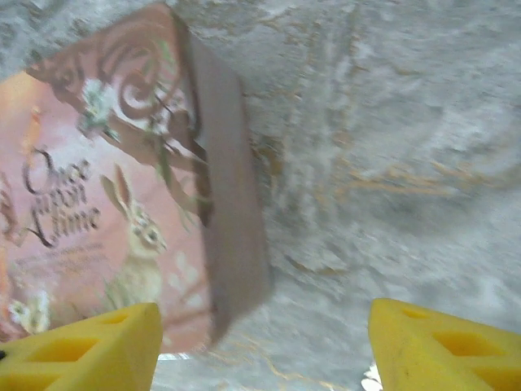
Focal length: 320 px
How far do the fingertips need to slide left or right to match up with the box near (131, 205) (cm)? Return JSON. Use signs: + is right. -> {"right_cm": -6.7}
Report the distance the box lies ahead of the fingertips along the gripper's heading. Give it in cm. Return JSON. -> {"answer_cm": 7.5}
